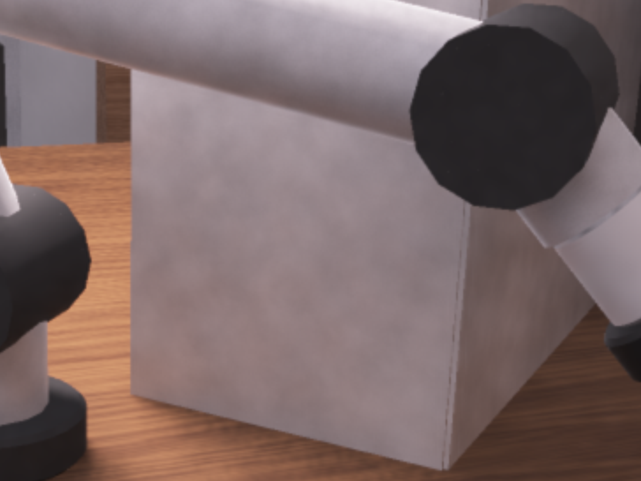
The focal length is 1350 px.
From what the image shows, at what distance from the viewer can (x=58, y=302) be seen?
34.04 inches

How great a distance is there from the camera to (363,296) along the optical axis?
2.933ft

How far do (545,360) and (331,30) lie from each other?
18.83 inches

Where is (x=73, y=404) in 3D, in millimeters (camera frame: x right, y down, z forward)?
(-163, 108, 890)

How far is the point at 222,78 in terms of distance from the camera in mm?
740

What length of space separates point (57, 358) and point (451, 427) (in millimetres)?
338

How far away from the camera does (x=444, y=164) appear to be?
686 millimetres

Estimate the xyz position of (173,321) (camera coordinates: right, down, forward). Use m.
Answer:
(-0.105, 0.058, 0.965)

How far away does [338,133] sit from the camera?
873 millimetres

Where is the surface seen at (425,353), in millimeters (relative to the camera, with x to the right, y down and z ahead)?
(69, 74, 885)

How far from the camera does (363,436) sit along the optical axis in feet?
3.02

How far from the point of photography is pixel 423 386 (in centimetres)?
89.1

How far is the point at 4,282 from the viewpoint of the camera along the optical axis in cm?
79.8

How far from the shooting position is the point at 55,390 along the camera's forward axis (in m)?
0.91
